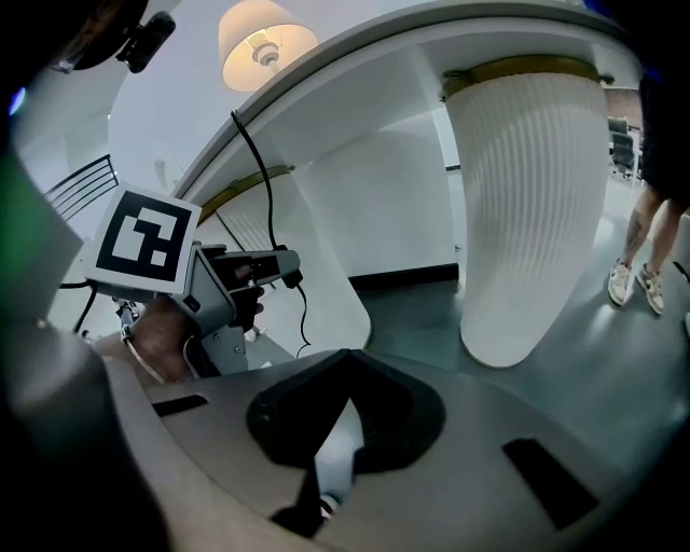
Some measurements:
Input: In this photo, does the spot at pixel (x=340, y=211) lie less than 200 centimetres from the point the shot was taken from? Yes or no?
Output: yes
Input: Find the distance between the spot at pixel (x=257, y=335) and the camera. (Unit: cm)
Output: 107.1
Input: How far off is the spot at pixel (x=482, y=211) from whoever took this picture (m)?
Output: 0.227
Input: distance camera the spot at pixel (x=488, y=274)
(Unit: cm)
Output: 27.6
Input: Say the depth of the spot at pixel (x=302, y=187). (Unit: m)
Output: 0.686
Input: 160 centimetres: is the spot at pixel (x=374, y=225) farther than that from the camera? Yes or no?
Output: no
